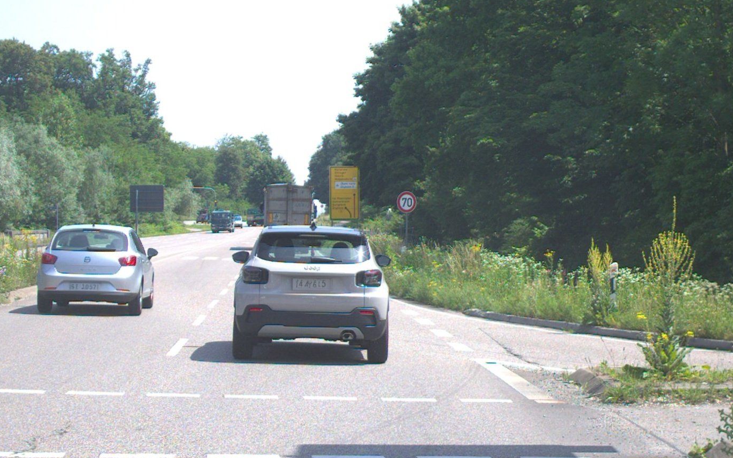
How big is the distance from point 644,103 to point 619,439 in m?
27.9

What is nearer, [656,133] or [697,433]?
[697,433]

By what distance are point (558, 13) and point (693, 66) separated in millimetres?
13745

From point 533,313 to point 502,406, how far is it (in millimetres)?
14779

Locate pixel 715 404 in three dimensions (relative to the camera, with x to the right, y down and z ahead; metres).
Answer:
(3.07, 1.54, 16.13)

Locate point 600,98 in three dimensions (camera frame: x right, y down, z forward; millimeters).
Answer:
(5560, -3068, 43396)

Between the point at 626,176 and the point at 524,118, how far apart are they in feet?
11.2

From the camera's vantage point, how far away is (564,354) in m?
24.5

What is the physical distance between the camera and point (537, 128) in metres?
42.9

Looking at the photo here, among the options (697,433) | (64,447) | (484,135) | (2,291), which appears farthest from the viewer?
(484,135)

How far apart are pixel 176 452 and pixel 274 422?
83.1 inches

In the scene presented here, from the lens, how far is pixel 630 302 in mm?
28891

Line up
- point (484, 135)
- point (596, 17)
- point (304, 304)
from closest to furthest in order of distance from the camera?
point (304, 304)
point (596, 17)
point (484, 135)

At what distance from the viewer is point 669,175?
133 ft

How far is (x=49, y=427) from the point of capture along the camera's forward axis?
45.5 feet

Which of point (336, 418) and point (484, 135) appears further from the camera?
point (484, 135)

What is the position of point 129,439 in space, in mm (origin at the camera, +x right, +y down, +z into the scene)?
(-1734, 1529, 13283)

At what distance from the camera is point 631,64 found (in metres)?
45.8

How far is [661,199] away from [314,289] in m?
28.1

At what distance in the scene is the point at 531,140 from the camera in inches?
1912

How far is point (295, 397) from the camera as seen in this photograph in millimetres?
16807

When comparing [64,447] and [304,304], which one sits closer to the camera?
[64,447]

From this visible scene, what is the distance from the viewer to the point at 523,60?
51866mm
